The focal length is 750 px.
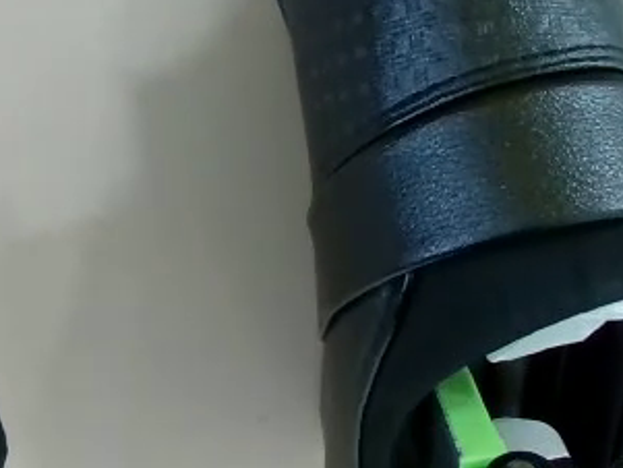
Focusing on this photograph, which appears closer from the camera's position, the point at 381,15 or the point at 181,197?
the point at 381,15

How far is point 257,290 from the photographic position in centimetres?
21.4

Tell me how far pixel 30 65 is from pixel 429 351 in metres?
0.12

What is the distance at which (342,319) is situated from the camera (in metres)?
0.13

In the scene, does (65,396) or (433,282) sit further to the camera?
(65,396)

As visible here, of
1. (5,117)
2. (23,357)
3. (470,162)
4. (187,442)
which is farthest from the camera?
(187,442)

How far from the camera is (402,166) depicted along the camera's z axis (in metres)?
0.12

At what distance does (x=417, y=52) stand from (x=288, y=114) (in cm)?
7.9

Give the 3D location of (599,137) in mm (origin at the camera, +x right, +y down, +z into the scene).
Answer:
(46, -14, 112)

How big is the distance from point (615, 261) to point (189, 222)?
0.403 feet

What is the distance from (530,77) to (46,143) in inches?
4.99

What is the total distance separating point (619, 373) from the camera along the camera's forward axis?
0.14 metres

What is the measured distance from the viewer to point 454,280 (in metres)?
0.11

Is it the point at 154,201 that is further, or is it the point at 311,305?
the point at 311,305

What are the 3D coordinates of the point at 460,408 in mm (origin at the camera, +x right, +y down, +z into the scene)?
(24, 28, 116)

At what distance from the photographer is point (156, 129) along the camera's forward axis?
19.1 centimetres

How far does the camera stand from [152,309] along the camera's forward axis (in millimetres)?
211

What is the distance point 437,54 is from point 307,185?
9.0cm

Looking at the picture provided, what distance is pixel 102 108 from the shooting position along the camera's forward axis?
0.610 ft

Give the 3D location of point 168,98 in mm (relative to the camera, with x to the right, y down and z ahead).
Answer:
(-36, -35, 188)

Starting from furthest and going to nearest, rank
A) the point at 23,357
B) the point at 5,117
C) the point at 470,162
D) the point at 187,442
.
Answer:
the point at 187,442, the point at 23,357, the point at 5,117, the point at 470,162

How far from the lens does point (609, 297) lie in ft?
0.36

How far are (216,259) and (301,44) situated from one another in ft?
0.28
